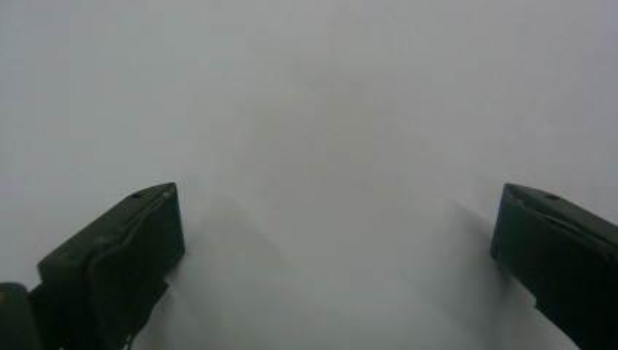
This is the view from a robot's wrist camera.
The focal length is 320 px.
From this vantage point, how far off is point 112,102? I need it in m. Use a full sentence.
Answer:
In camera coordinates, point 112,102 has a depth of 0.135 meters.
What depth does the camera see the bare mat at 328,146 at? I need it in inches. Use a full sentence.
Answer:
The range from the camera to the bare mat at 328,146 is 5.1 inches.
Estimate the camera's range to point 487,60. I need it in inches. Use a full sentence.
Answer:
The estimated depth of point 487,60 from the camera is 5.7 inches.
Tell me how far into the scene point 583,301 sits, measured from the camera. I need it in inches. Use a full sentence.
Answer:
Point 583,301 sits 2.4 inches from the camera.
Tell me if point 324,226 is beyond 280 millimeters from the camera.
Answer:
no
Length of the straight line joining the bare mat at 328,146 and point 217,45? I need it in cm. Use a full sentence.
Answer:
Measured in 3D, the distance from the bare mat at 328,146 to point 217,45 is 7.2 centimeters.
